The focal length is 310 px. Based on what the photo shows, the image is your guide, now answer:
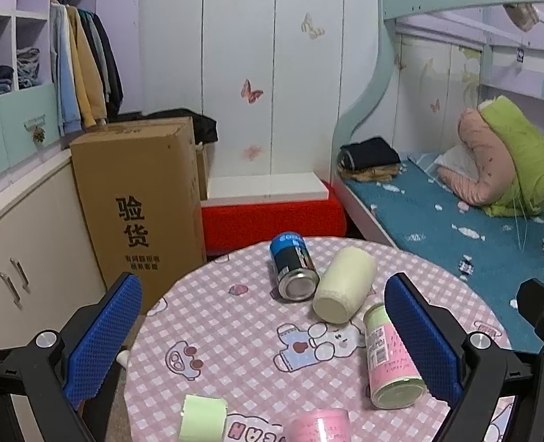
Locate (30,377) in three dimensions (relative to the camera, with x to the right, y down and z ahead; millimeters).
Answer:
(-58, 41, 51)

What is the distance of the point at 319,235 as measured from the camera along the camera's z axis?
1622mm

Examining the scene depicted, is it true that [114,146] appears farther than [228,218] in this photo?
No

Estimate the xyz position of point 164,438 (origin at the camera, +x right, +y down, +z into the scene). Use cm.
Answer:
(-11.5, 24.5, 26.5)

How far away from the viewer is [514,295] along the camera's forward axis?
30.58 inches

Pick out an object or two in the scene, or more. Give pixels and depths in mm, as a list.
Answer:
- cream cup (345, 285): 414 mm
- pink cup (321, 438): 230 mm
- bunk bed (489, 227): 1165 mm
- round worktop (213, 348): 394 mm
- blue can (292, 265): 462 mm
- small pale green cup (203, 413): 252 mm

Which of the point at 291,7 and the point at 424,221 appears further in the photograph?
the point at 291,7

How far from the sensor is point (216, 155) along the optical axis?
172.7 centimetres

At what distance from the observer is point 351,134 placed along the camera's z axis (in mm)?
1748

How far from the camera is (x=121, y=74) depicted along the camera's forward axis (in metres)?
1.35

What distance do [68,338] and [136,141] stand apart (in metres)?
0.99

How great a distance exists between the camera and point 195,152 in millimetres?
1359

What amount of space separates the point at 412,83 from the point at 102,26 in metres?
1.81

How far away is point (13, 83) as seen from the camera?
0.67m

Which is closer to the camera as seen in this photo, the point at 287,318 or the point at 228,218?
the point at 287,318

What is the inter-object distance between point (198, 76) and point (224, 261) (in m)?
1.29

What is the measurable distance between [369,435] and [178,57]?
5.608 feet

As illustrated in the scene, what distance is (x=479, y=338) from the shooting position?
69 mm
